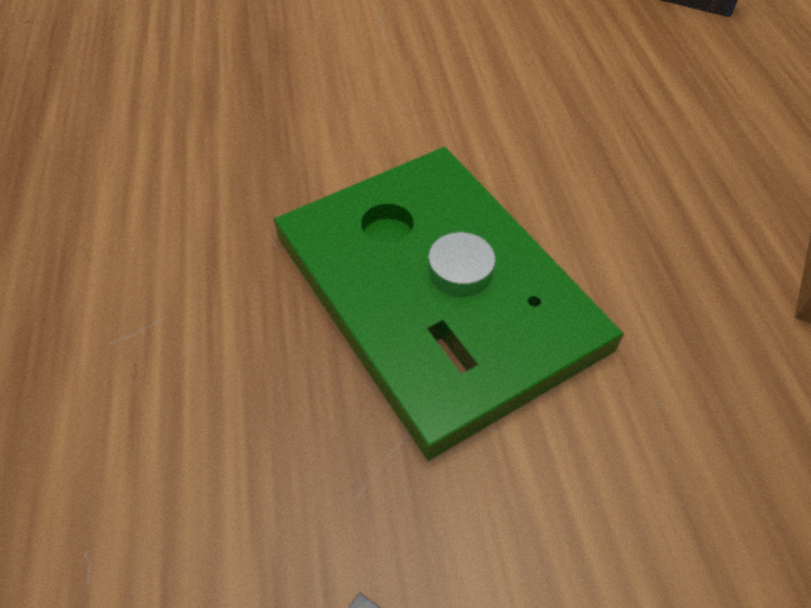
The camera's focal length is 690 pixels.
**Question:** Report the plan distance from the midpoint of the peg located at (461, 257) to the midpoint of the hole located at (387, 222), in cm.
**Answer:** 3.5 cm.

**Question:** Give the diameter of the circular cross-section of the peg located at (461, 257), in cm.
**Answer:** 2.3 cm.

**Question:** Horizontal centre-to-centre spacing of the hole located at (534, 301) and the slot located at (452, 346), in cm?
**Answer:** 3.5 cm.

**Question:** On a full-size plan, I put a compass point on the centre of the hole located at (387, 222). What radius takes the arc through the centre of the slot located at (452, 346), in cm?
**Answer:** 5.9 cm.

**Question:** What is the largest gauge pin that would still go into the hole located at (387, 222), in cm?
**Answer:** 2.0 cm.

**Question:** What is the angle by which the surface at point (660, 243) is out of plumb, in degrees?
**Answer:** 90°.

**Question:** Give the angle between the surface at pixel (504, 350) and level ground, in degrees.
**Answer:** 0°.

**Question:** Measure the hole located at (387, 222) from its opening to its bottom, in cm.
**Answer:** 0.9 cm.

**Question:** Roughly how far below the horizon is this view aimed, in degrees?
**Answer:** 54°.

